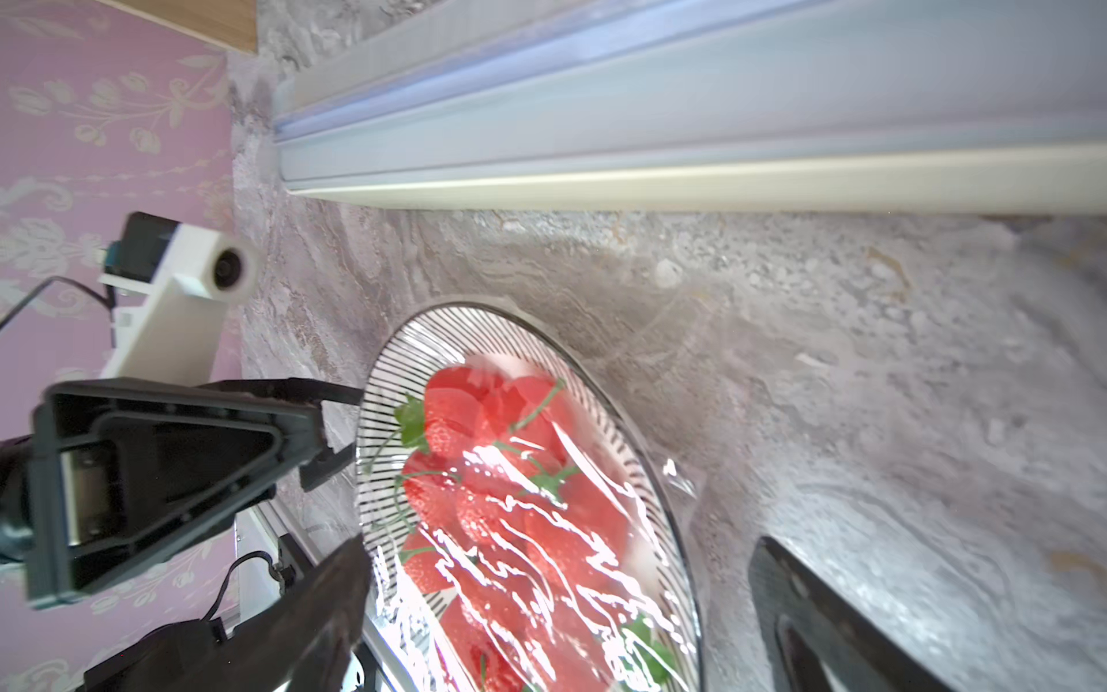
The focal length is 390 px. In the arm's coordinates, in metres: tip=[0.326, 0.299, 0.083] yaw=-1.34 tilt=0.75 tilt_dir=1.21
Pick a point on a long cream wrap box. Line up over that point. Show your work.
Long cream wrap box: at (659, 119)
Where the gripper would land: (619, 508)
Gap right in the image ≈ 0.021 m
Gap up in the image ≈ 0.095 m
Image right, in the arm's axes = (cos(yaw), sin(yaw)) = (cos(-1.34), sin(-1.34)) = (0.229, -0.973)
Image up, in the arm's axes = (-sin(yaw), cos(yaw)) = (0.973, 0.229)
Move = gap right × image right + gap up × image up = 0.021 × (0.229, -0.973) + 0.095 × (0.973, 0.229) = (0.097, 0.001) m
Goal = tip + move = (0.326, 0.299) + (0.097, 0.001) = (0.423, 0.300) m
Length of the move = √(0.097² + 0.001²) = 0.097 m
Already lined up (within 0.02 m)? 0.097 ≥ 0.02, so no
